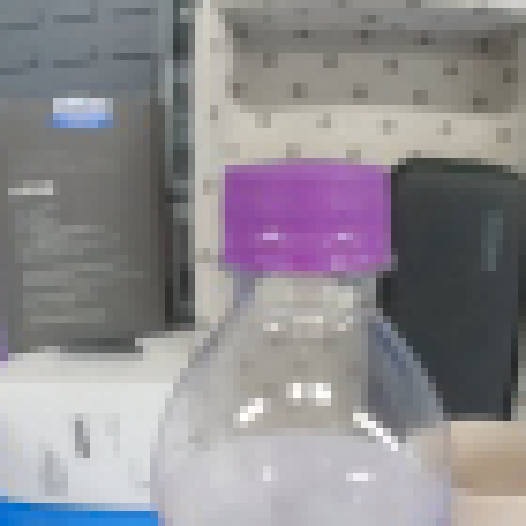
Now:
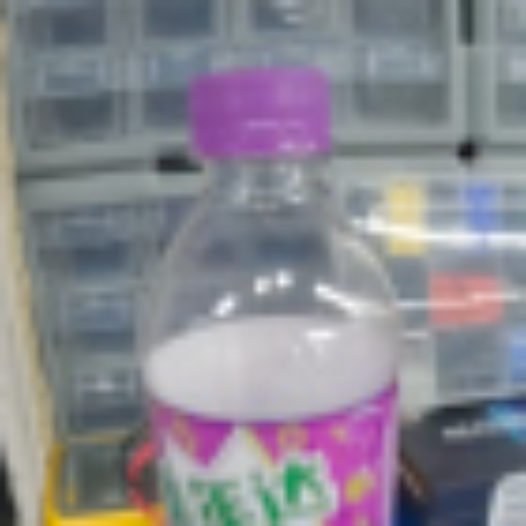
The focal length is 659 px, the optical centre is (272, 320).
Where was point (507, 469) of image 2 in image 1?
out of view
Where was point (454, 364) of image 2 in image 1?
out of view
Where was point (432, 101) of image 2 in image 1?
out of view
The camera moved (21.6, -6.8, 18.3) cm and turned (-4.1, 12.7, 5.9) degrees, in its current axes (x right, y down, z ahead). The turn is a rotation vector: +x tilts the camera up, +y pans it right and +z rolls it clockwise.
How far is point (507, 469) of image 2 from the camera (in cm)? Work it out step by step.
Same point in image 1: out of view, so can't triangulate
Estimated depth: about 32.0 cm
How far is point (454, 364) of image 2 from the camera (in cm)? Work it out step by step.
Same point in image 1: out of view, so can't triangulate
Estimated depth: about 36.7 cm
